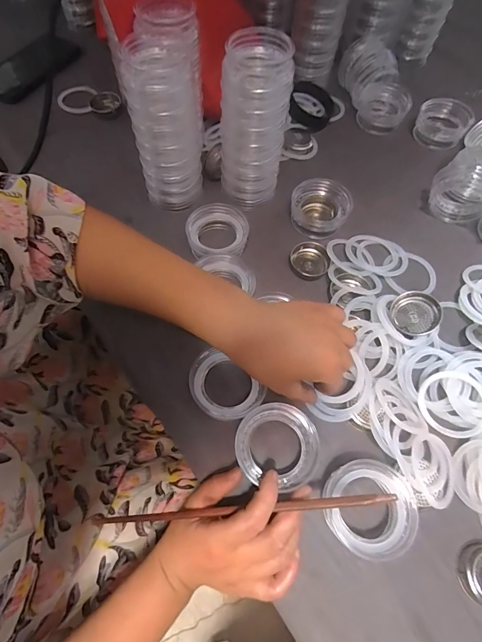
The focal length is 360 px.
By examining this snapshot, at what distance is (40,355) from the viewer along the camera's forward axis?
0.470 metres

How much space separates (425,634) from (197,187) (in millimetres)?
463

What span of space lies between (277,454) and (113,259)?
21.7 centimetres

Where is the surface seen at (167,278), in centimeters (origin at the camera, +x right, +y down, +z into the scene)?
(-5.6, -3.2, 26.6)

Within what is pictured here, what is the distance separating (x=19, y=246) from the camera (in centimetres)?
24.7

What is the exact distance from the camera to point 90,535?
36.7 centimetres

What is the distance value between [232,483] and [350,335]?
157mm

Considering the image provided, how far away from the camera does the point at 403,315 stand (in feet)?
1.236

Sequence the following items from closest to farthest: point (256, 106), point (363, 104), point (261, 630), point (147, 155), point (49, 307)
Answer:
point (49, 307)
point (256, 106)
point (147, 155)
point (363, 104)
point (261, 630)

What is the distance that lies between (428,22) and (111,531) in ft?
2.725

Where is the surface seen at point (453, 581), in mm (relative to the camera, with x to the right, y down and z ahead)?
(165, 204, 290)

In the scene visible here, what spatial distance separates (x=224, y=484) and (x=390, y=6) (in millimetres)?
677

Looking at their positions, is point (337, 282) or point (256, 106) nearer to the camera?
point (256, 106)

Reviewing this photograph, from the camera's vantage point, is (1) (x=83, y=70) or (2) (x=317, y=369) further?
(1) (x=83, y=70)

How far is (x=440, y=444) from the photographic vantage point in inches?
12.59

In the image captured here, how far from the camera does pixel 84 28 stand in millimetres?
625

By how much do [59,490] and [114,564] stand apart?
0.096 metres

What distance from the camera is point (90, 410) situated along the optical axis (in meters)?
0.524

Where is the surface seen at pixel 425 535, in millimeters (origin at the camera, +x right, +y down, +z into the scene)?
(149, 174, 300)

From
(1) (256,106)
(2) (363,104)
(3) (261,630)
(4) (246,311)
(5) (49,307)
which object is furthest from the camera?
(3) (261,630)

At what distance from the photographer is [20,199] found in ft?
0.805

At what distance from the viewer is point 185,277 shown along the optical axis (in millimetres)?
272
